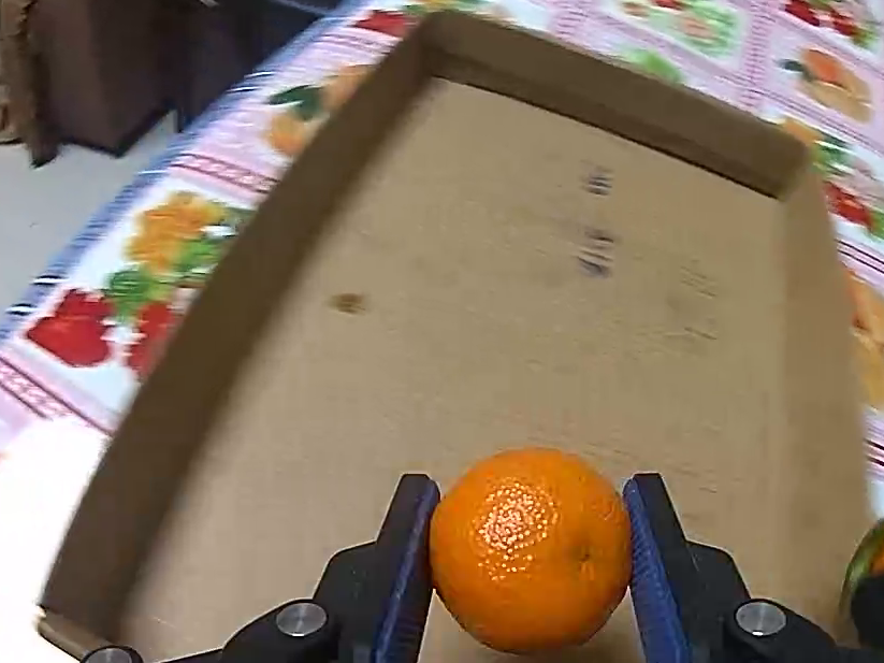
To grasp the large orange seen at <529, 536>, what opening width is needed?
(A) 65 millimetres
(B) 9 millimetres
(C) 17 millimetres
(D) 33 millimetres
(D)
